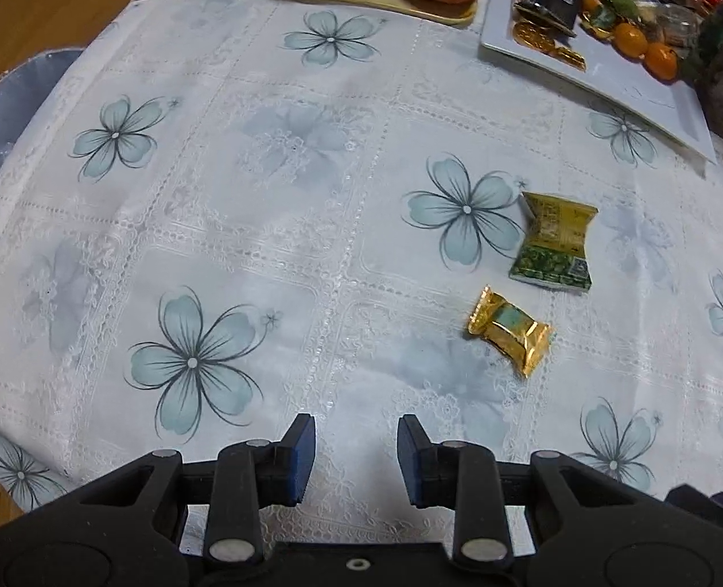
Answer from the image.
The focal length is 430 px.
Q1. Which is nearer to us in this shot, the point at <303, 470> or the point at <455, 321>?
A1. point at <303, 470>

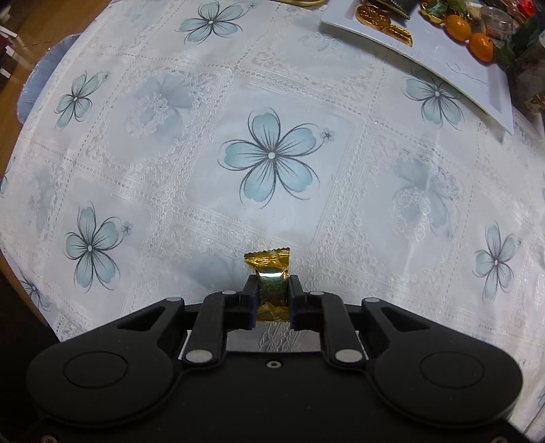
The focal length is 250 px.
Q2. Which is nearer to us in this shot, the point at <404, 325> or the point at <170, 175>?
A2. point at <404, 325>

